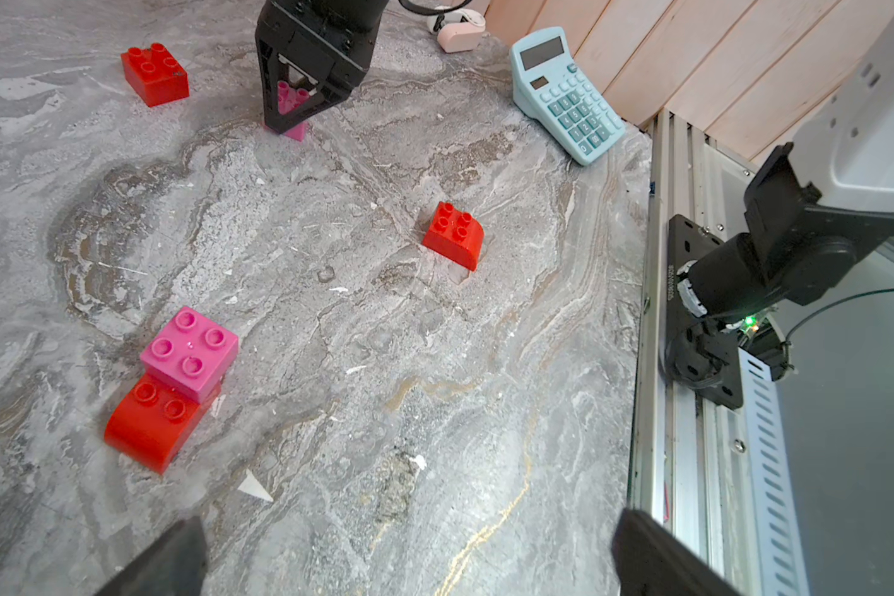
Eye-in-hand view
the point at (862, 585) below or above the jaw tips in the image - below
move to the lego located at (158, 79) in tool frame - left: 178 millimetres, up: 77 millimetres, forward: 271 millimetres
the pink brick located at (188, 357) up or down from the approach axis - down
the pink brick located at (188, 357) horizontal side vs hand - left
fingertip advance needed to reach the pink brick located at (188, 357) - 102 millimetres
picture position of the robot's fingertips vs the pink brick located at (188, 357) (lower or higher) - lower
